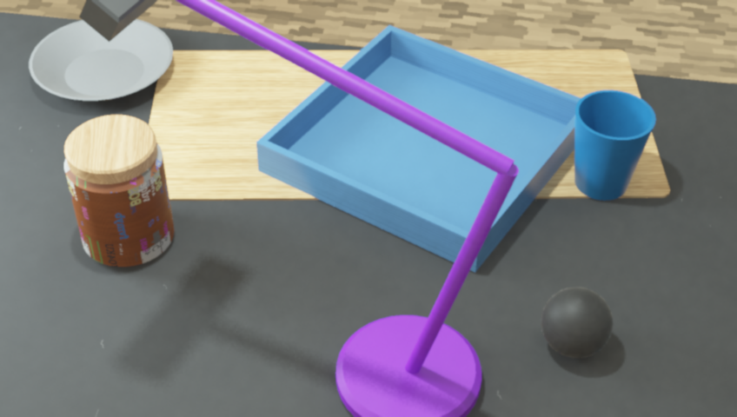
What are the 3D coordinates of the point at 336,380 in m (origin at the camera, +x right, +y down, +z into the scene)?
(-0.025, 0.135, 0.864)

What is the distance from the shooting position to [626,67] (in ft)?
3.86

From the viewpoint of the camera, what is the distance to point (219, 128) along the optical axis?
3.595ft

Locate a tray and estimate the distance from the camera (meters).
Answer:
(415, 157), 1.062 meters

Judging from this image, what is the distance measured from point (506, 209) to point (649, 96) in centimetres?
27.5

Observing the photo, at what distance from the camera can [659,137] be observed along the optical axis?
3.596 feet

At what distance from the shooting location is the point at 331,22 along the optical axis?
266.9cm

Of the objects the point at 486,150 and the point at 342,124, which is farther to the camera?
the point at 342,124

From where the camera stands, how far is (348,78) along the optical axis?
696 millimetres

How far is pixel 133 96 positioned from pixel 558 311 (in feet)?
1.68

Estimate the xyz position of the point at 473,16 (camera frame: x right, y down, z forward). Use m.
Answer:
(0.256, -0.470, 2.694)

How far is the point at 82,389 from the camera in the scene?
86.6 cm

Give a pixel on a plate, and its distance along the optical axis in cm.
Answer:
(100, 62), 117.0 cm

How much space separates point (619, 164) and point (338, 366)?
0.32 meters

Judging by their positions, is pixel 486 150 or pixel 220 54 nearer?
pixel 486 150

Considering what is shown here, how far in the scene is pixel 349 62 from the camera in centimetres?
111.6

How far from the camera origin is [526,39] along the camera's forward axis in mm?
2625

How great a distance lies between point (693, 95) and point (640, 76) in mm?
58

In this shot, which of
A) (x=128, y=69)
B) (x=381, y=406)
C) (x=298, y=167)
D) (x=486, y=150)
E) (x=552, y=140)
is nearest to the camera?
(x=486, y=150)
